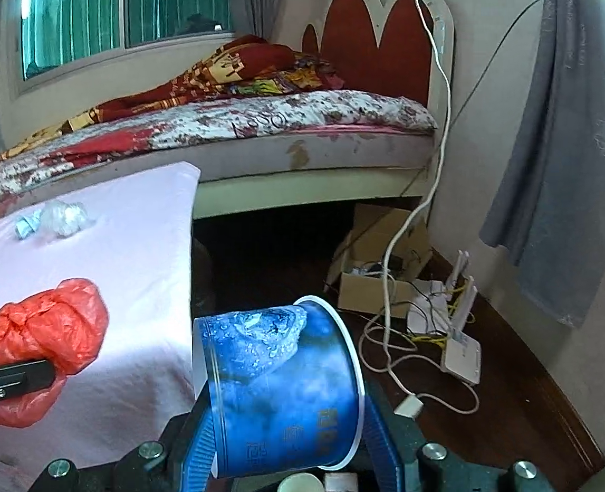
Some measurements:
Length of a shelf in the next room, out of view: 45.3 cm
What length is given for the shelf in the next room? 45.3 cm
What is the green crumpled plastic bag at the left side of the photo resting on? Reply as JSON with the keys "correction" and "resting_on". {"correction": "The crumpled plastic bag at the left is red, not green.", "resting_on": "the pale pink surface"}
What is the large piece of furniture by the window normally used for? It is normally used for sleeping or resting on.
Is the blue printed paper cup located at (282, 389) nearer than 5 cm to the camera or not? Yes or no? No
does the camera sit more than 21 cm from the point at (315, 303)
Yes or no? No
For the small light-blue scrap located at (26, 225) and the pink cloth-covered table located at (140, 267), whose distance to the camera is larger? The small light-blue scrap
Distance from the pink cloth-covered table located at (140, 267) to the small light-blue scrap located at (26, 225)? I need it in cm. 33.7 cm
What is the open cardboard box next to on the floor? White devices with cables
